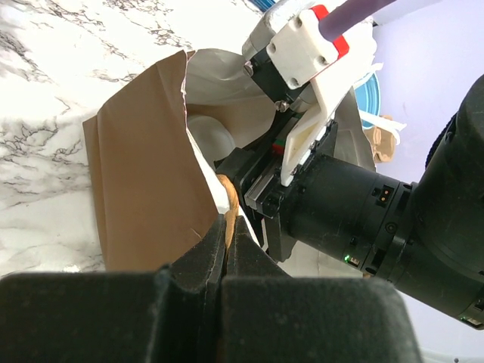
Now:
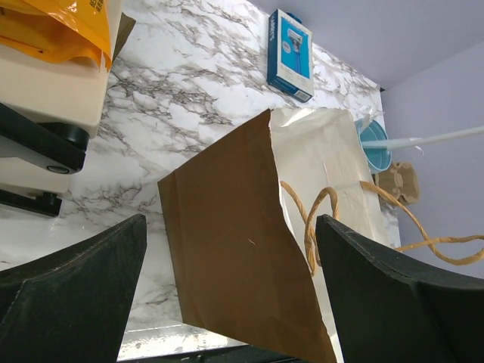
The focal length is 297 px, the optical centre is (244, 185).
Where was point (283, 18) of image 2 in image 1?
out of view
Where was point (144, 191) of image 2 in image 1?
[61, 134]
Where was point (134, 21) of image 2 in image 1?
out of view
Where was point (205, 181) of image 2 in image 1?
[138, 138]
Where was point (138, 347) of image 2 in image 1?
hidden
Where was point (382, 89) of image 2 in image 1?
[375, 24]
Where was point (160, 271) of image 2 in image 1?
[87, 238]
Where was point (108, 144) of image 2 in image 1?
[1, 61]
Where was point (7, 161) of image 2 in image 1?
out of view
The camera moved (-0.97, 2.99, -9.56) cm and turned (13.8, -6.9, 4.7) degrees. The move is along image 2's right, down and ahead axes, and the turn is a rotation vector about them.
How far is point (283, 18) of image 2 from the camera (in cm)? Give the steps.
In image 1: out of view, so can't triangulate
Estimated depth ≈ 67.9 cm
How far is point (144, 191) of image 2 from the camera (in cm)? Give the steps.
In image 1: (61, 134)
Lens distortion: small
With the camera's turn undone = (61, 134) rotated by (-13.8, 6.9, -4.7) degrees = (108, 220)
Shift in x = 108 - 144 = -36 px
Pixels from centre = 108 - 244 = -136 px
Depth = (focal length * move right - pixels from centre * move ahead) / shift = (297 * (-0.97) - (-136) * (-9.56)) / (-36) = (-288.09 - 1300.16) / (-36) = -1588.25 / (-36) = 44.1 cm
